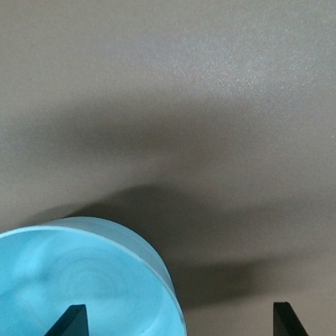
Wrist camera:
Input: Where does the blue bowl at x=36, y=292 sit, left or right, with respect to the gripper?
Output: left
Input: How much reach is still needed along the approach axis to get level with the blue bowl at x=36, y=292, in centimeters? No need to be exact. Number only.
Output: 3
